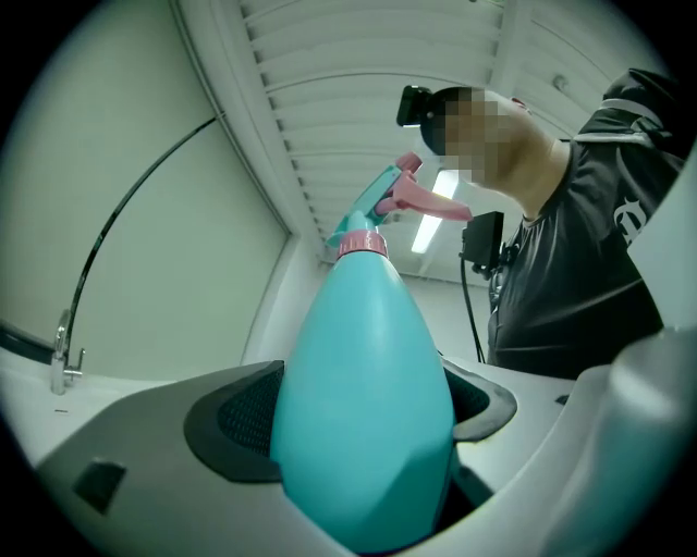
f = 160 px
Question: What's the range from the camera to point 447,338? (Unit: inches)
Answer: 98.0 inches

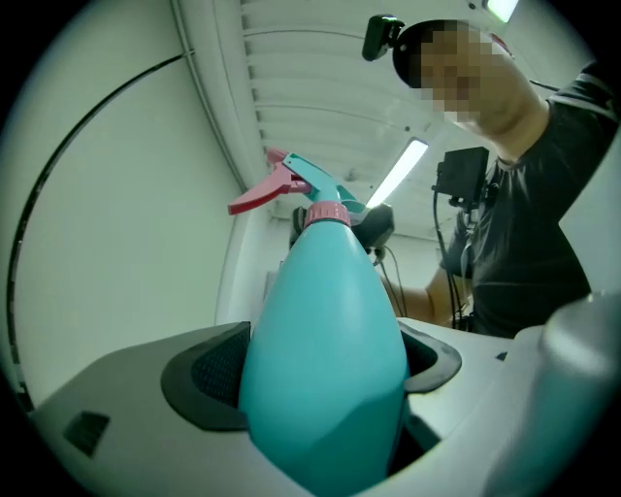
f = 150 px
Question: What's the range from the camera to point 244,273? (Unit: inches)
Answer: 77.4 inches

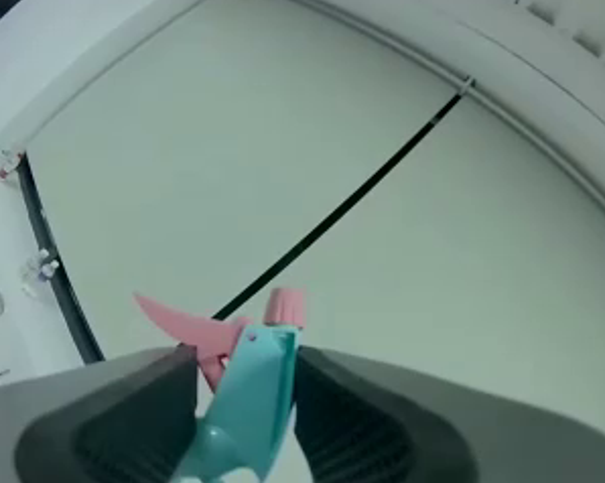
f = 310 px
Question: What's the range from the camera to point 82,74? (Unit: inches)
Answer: 59.4 inches

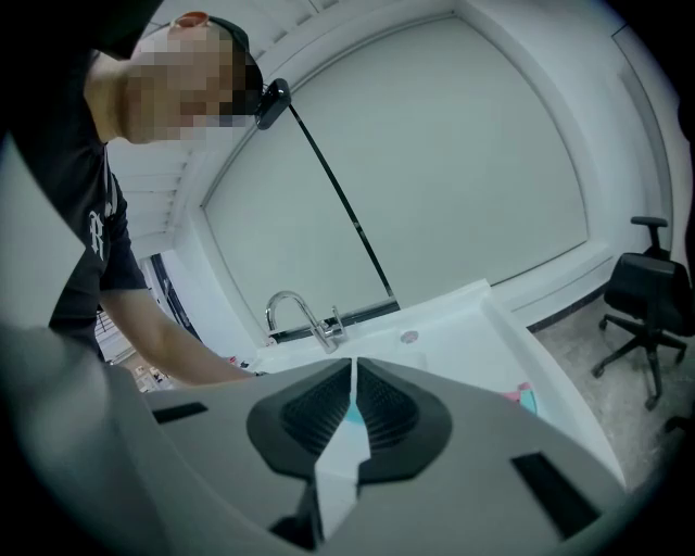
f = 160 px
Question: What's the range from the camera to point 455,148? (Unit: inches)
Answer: 30.4 inches

